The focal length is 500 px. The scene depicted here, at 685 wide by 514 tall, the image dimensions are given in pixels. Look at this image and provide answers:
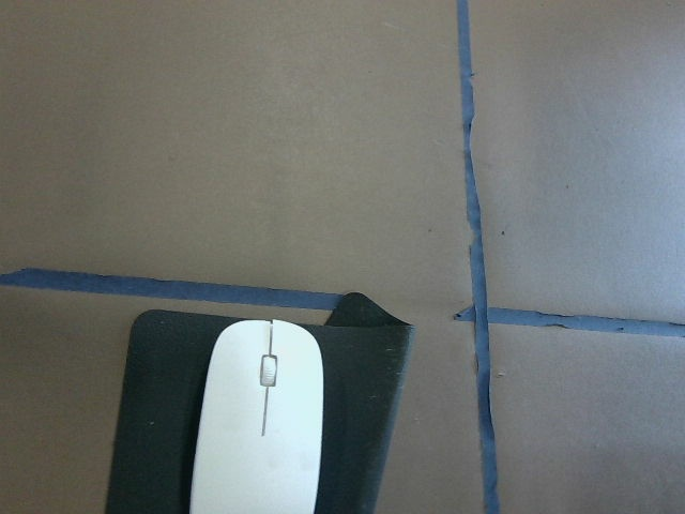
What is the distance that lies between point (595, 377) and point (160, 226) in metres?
0.290

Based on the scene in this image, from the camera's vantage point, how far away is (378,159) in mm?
324

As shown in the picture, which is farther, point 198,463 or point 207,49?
point 207,49

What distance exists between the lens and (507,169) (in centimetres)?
35.5

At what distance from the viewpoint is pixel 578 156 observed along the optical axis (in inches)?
14.95

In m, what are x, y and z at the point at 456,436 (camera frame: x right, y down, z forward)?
(0.066, 0.103, 0.290)

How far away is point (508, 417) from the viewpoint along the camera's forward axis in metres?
0.303

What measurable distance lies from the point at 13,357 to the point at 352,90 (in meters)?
0.247

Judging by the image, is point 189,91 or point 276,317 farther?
point 189,91

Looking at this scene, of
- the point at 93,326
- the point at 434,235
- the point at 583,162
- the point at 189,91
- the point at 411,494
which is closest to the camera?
the point at 93,326

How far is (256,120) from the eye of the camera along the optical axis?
30.5cm

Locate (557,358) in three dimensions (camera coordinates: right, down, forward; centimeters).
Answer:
(14.0, 6.4, 32.5)

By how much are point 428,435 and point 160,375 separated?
15.1cm

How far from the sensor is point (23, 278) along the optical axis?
9.53 inches

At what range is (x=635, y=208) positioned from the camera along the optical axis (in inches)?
15.14

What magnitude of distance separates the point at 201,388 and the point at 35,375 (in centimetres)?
7.6

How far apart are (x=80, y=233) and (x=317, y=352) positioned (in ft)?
0.447

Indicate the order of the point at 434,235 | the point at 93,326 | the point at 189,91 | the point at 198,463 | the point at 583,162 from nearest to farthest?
the point at 198,463 < the point at 93,326 < the point at 189,91 < the point at 434,235 < the point at 583,162

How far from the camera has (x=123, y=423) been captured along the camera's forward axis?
0.778ft

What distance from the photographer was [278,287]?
0.922 feet

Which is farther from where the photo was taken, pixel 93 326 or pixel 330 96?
pixel 330 96

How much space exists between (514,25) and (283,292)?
292mm

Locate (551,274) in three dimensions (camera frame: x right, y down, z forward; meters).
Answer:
(0.143, 0.010, 0.342)
